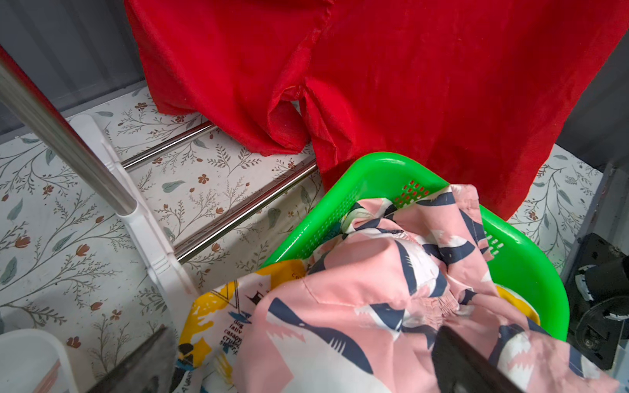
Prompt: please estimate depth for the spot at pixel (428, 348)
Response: Approximately 0.190 meters

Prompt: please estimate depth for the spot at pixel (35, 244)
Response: Approximately 0.313 meters

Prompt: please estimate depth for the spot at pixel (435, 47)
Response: Approximately 0.272 meters

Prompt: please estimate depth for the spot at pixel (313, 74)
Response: Approximately 0.314 meters

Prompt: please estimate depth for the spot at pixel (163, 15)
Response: Approximately 0.282 meters

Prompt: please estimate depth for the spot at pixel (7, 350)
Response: Approximately 0.221 meters

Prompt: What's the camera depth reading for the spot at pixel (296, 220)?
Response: Approximately 0.382 meters

